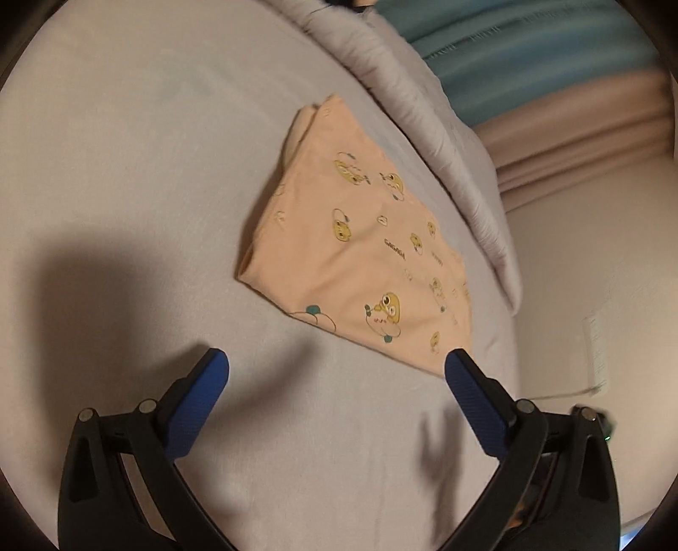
I need to know which is nearer the camera, pixel (310, 375) or the folded peach garment at (360, 254). Pixel (310, 375).
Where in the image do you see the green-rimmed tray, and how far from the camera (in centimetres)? Not in this picture.
